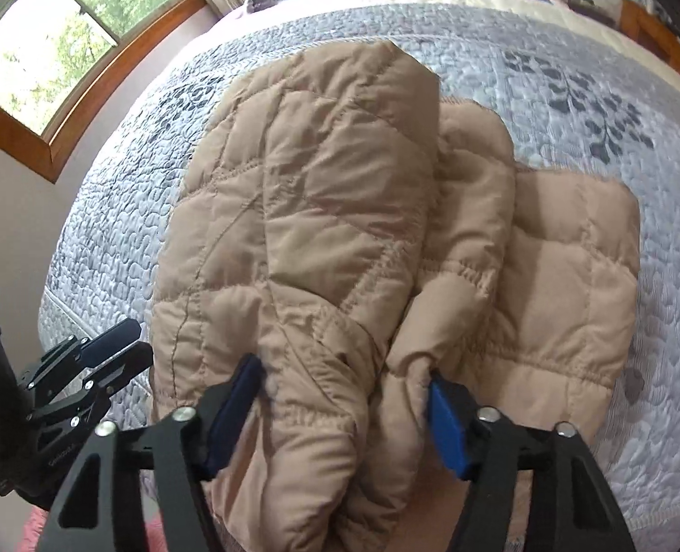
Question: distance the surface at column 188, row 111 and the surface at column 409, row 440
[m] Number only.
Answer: 0.503

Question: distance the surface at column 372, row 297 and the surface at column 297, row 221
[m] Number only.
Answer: 0.044

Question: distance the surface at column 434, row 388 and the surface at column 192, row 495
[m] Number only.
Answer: 0.081

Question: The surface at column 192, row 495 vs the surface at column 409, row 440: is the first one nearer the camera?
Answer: Yes

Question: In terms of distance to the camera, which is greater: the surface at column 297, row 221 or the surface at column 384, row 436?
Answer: surface at column 297, row 221

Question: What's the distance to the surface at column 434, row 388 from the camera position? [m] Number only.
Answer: 0.090

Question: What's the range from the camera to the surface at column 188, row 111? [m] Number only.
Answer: 0.362

